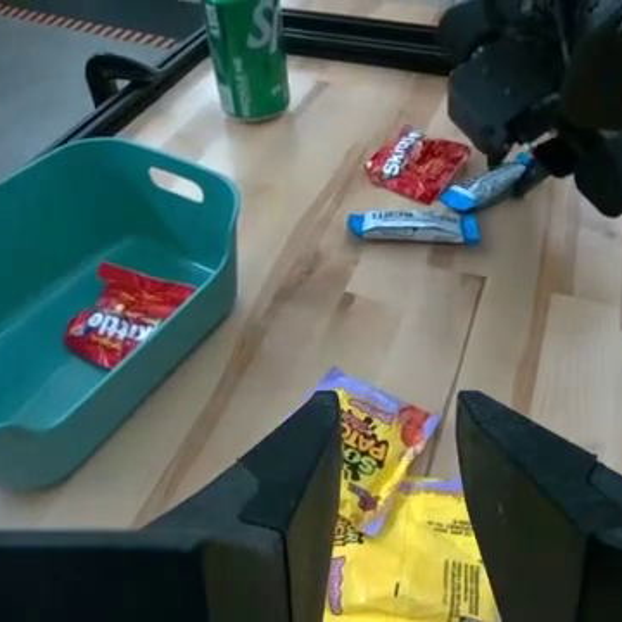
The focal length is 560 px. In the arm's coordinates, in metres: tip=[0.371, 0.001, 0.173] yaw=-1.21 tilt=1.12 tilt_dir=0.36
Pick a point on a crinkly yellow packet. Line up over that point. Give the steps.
Crinkly yellow packet: at (387, 429)
Where the gripper would land: below the image
Gap right in the image ≈ 0.010 m
Gap up in the image ≈ 0.099 m
Image right, in the arm's axes = (cos(yaw), sin(yaw)) = (cos(-1.21), sin(-1.21)) = (0.353, -0.936)
Image up, in the arm's axes = (-sin(yaw), cos(yaw)) = (0.936, 0.353)
Move = gap right * image right + gap up * image up = 0.010 * (0.353, -0.936) + 0.099 * (0.936, 0.353) = (0.096, 0.026) m
New position = tip + move = (0.371, 0.001) + (0.096, 0.026) = (0.467, 0.027) m
Length of the move = sqrt(0.096^2 + 0.026^2) = 0.099 m
Lined up to begin with (within 0.02 m)? 0.099 >= 0.02, so no
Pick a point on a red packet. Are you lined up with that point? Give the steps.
Red packet: at (142, 299)
Where the gripper would land: below the image
Gap right in the image ≈ -0.139 m
Gap up in the image ≈ 0.188 m
Image right, in the arm's axes = (cos(yaw), sin(yaw)) = (cos(-1.21), sin(-1.21)) = (0.353, -0.936)
Image up, in the arm's axes = (-sin(yaw), cos(yaw)) = (0.936, 0.353)
Move = gap right * image right + gap up * image up = -0.139 * (0.353, -0.936) + 0.188 * (0.936, 0.353) = (0.127, 0.196) m
New position = tip + move = (0.371, 0.001) + (0.127, 0.196) = (0.498, 0.197) m
Length of the move = sqrt(0.127^2 + 0.196^2) = 0.234 m
Lined up (within 0.02 m)? 0.234 >= 0.02, so no
